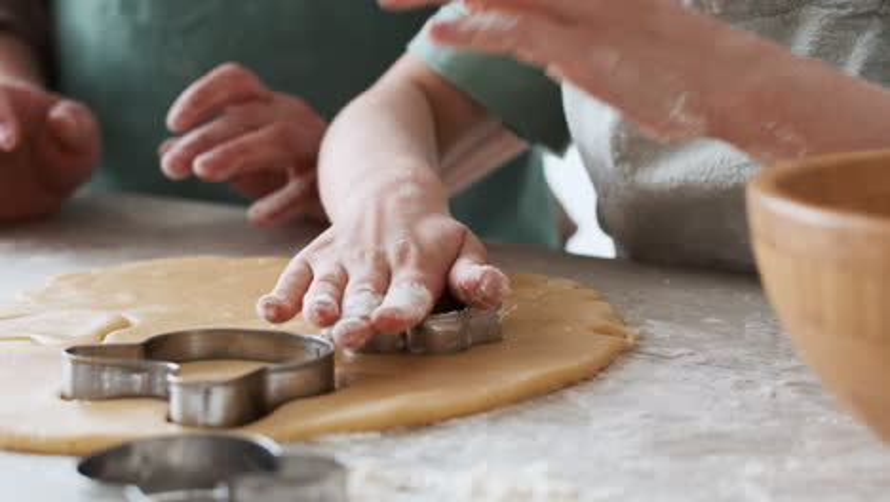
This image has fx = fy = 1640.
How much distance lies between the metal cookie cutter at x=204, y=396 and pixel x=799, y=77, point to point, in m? 0.226
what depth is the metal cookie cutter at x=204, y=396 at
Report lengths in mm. 522
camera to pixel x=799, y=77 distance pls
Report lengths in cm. 55.7
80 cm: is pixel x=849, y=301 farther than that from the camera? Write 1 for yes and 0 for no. 0
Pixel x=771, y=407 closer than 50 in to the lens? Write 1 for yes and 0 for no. 1
